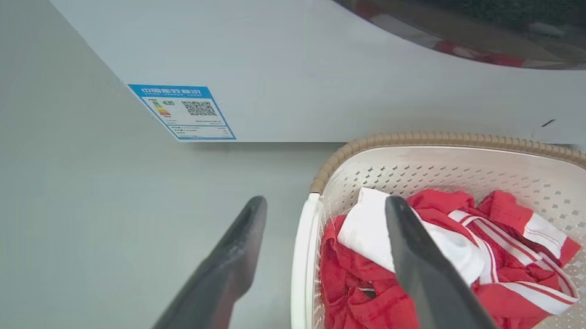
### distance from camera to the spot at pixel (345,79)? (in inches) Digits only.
10.3

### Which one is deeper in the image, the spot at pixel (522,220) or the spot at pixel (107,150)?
spot at pixel (107,150)

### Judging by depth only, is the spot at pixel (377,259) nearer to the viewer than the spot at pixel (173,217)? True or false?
True

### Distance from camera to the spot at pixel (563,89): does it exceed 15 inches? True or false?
False

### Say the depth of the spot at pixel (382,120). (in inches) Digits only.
12.5

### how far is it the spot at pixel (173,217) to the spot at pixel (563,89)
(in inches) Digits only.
17.3

